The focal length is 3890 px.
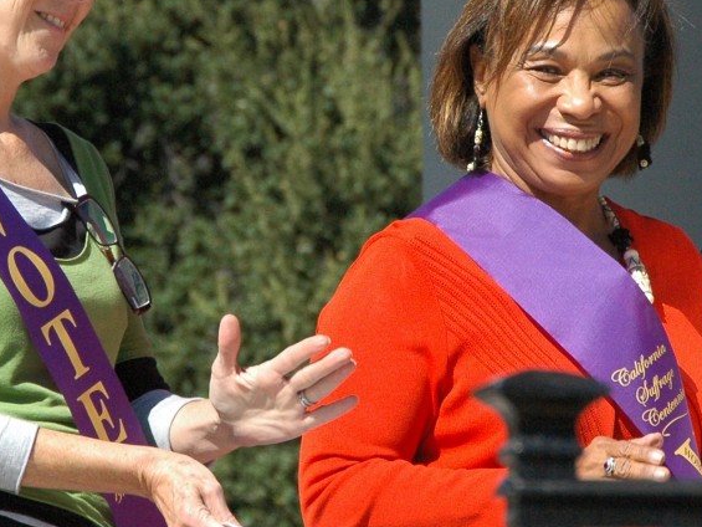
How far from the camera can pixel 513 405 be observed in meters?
3.18

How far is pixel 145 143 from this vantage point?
59.5 ft

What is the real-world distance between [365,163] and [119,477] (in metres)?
11.6

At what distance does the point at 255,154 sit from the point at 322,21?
778 millimetres

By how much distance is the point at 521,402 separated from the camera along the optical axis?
3170mm

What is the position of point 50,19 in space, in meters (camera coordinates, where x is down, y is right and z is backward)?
(-0.35, -0.43, -5.55)

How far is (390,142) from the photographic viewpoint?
16.5 meters

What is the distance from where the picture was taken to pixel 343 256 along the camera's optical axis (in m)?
16.3

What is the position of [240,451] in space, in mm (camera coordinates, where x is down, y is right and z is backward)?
(765, -449, -15827)

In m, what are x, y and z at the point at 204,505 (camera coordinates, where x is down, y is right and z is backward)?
(0.29, -0.17, -4.62)

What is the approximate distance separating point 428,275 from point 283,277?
427 inches

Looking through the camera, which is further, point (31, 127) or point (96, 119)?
point (96, 119)

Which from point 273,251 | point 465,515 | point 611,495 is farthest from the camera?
point 273,251

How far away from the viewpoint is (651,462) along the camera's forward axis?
16.2ft

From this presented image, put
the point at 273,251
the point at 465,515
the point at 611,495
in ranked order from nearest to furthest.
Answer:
the point at 611,495 < the point at 465,515 < the point at 273,251

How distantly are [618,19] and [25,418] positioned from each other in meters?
1.08

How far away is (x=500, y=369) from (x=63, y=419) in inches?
23.6

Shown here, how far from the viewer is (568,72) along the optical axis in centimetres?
561

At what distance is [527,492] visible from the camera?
10.5 feet

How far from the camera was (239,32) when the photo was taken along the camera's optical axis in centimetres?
1824

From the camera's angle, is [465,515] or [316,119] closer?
[465,515]

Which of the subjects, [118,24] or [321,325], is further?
[118,24]

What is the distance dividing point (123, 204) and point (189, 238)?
95cm
